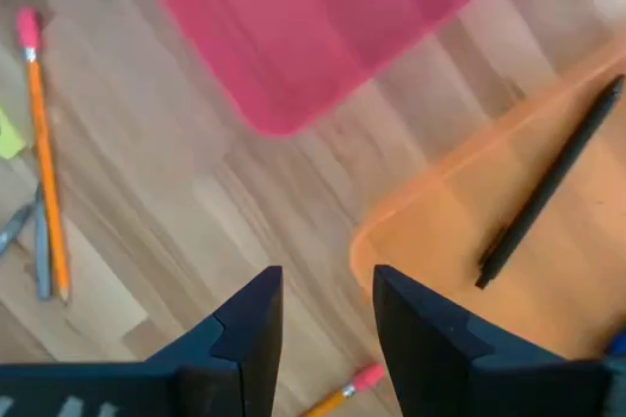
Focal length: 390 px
Prompt: Which direction, left or right, would you tug the orange bin at pixel (527, 240) to get it nearer the middle of the image?
Response: Left.

Prompt: Nudging the black pen at pixel (551, 179) sideways with fingers on its right side in the camera's view: toward the gripper or away from the gripper?
Response: Toward the gripper.

Prompt: Suppose the orange bin at pixel (527, 240) gets bumped rightward in the photo. Does that move it toward the centre?
Response: No.

